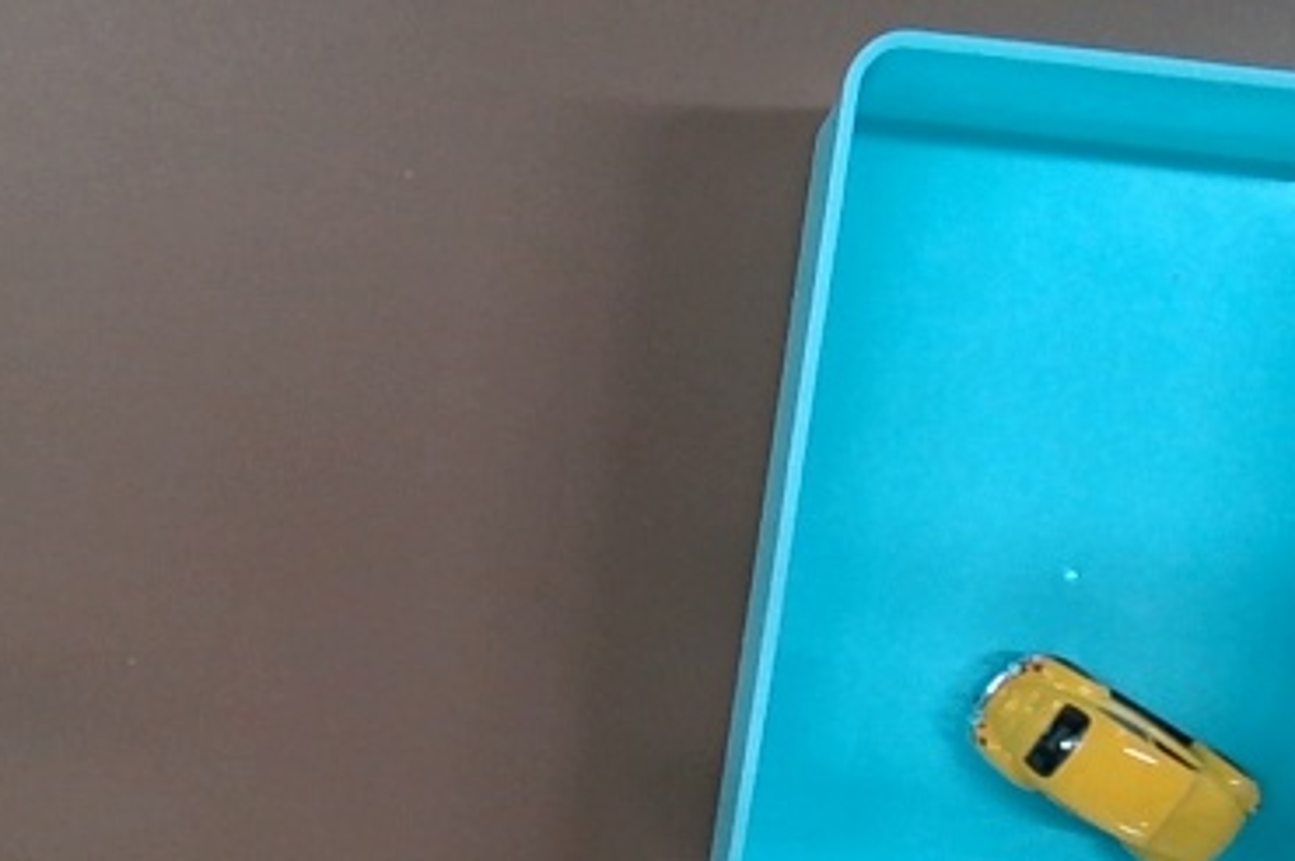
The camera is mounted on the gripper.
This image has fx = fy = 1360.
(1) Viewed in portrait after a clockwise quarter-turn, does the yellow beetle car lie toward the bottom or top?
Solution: bottom
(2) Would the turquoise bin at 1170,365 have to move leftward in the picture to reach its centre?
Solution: yes
